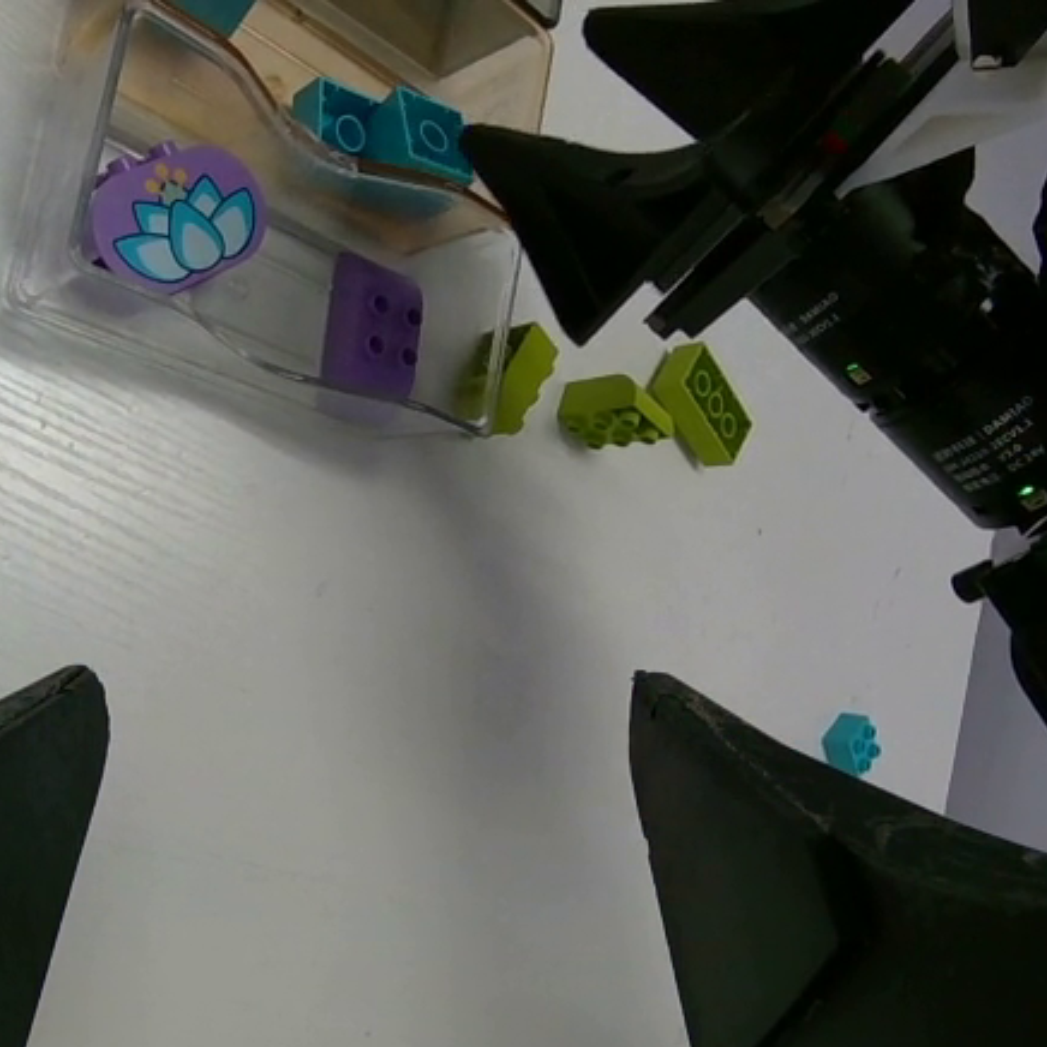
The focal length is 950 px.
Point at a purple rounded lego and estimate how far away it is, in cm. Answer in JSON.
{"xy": [178, 214], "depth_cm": 29.9}
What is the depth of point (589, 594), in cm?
48.1
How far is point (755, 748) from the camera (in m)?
0.108
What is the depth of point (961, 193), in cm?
25.4
